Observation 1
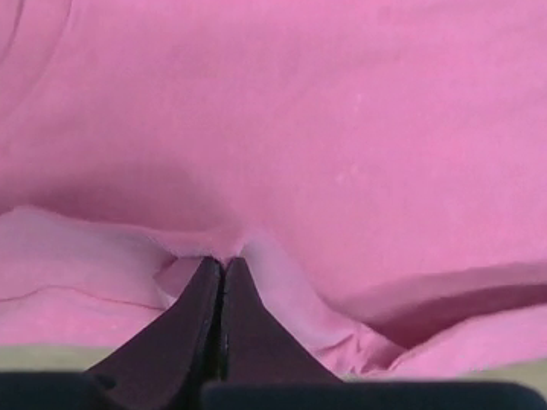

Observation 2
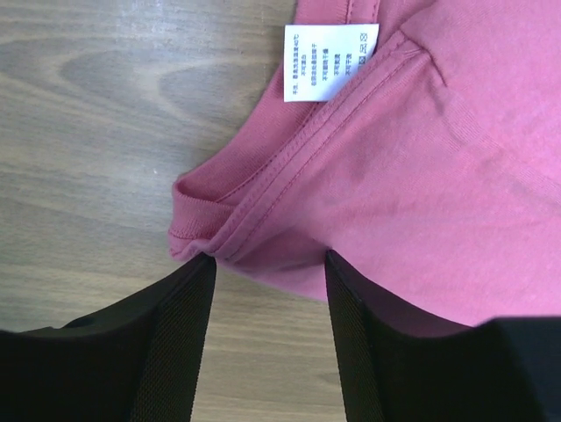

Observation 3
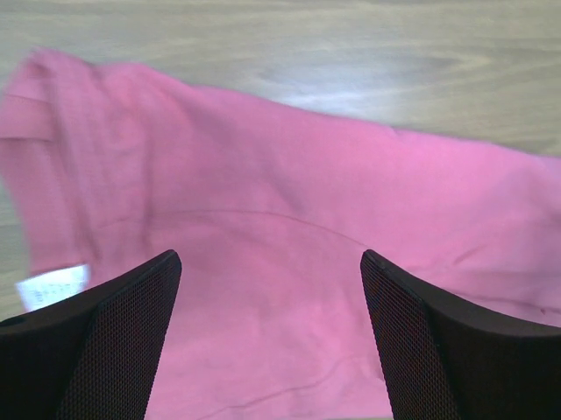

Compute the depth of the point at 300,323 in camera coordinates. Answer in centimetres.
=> 26.1 centimeters.
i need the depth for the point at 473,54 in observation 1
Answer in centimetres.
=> 34.5 centimeters.
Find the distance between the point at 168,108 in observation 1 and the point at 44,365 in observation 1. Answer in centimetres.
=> 14.3 centimeters.
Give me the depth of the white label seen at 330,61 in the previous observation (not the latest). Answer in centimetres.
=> 12.0 centimeters.
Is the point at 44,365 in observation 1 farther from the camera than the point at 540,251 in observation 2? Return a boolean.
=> True
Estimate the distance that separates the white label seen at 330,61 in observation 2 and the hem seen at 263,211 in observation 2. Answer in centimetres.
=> 6.0 centimeters.
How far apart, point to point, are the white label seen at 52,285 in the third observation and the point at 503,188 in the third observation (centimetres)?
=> 34.8 centimeters.
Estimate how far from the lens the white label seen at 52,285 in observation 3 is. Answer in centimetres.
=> 20.3 centimeters.
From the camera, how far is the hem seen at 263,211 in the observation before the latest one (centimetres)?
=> 13.7 centimeters.
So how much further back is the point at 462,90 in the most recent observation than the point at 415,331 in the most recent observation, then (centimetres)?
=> 17.1 centimeters.
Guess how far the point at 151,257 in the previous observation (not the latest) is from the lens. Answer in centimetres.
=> 16.0 centimeters.
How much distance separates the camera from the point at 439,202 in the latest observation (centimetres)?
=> 27.6 centimeters.
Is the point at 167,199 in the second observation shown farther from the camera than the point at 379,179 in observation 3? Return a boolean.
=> False
